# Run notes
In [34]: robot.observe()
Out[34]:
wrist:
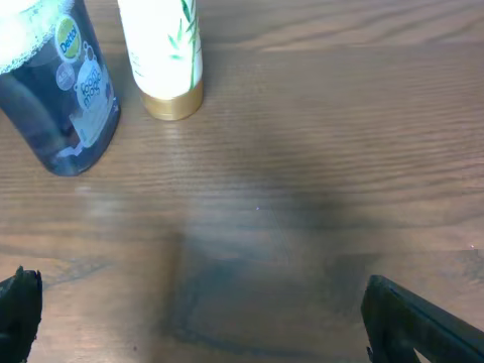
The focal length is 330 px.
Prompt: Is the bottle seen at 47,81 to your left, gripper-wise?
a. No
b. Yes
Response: b.

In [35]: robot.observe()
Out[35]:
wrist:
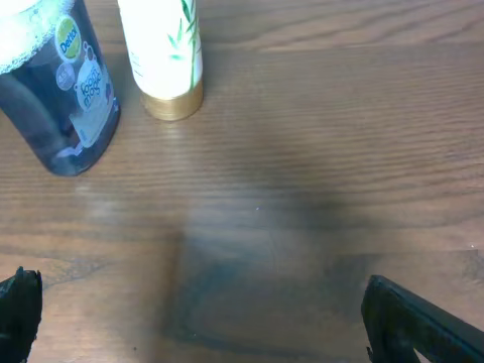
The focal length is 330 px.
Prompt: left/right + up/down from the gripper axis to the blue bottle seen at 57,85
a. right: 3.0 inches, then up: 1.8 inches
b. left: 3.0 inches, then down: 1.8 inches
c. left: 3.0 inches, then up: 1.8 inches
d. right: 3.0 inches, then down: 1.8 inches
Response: c.

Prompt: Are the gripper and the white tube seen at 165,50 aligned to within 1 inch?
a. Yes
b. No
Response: b.

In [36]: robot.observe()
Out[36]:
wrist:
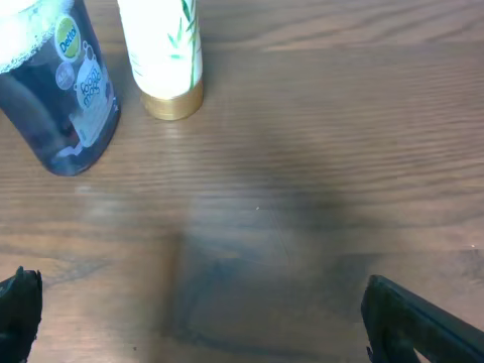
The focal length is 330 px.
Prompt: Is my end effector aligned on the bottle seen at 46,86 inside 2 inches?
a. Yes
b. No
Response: b.

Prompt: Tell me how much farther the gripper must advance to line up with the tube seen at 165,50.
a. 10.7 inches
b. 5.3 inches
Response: b.

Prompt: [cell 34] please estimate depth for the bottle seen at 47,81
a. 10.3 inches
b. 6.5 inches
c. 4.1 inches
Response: b.

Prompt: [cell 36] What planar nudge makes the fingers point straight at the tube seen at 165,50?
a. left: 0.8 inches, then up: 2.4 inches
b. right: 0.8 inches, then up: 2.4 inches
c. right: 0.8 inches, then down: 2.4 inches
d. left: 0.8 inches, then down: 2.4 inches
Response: a.

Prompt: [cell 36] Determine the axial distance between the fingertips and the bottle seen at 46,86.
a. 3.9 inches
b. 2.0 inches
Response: a.

